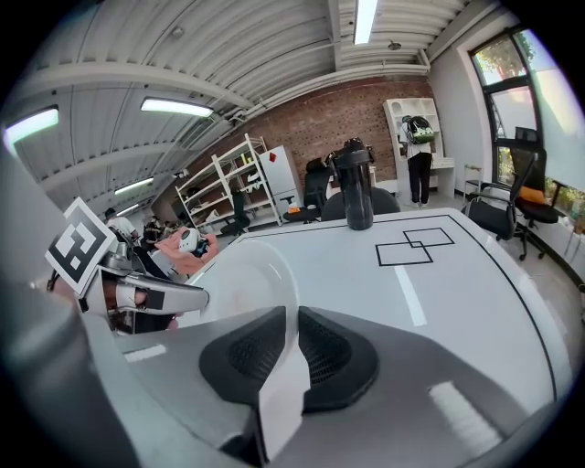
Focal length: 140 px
Question: Depth-wise, which is further back, the spot at pixel column 384, row 322 or the black bottle at column 355, row 188?
Answer: The black bottle at column 355, row 188

Question: Find the distance between the spot at pixel column 186, row 212 and the camera. Report lengths in centimeters. Round it.
Answer: 415 cm

Question: what is distance of the spot at pixel column 204, row 260 to the camera
Report lengths in centimeters. Round it.
Answer: 163 cm

Question: Which is closer to the camera if you compare the spot at pixel column 341, row 125 and the spot at pixel column 190, row 295?
Answer: The spot at pixel column 190, row 295

Question: How far from the camera would you say the spot at pixel column 297, row 121 is? Report lengths in centimeters. Round it.
Answer: 235 cm

